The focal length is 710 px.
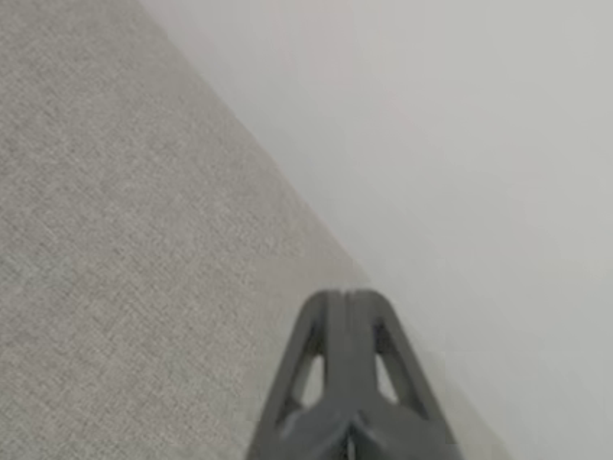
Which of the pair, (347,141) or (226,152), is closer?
(226,152)

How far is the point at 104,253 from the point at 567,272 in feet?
1.761

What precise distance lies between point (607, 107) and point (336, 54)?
0.238 meters

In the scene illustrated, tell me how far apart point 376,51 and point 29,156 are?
383 mm

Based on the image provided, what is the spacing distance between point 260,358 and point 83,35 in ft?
0.582

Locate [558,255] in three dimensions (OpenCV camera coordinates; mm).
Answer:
(247, 23, 679)

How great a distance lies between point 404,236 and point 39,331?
49.3 cm

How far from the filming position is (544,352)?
0.748 m

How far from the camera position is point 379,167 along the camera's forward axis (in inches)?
25.56

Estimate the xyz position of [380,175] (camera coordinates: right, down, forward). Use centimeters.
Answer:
(7.0, -5.3, 65.4)

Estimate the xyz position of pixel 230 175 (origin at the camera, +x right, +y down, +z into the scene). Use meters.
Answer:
(-0.040, -0.030, 0.383)

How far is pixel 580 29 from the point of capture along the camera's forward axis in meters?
0.555

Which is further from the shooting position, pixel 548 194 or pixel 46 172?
pixel 548 194

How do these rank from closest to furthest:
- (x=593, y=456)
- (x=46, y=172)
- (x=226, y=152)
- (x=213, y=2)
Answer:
1. (x=46, y=172)
2. (x=226, y=152)
3. (x=213, y=2)
4. (x=593, y=456)

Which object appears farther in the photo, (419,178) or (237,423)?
(419,178)

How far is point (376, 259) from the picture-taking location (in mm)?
703

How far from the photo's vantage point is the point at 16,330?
22.3 cm

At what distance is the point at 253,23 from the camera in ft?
1.935

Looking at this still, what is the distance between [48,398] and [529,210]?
0.528m

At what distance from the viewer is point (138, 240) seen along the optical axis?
289 mm

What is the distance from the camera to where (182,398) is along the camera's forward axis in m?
0.263

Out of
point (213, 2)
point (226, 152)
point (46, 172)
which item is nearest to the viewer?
point (46, 172)

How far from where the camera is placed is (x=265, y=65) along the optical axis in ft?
1.996
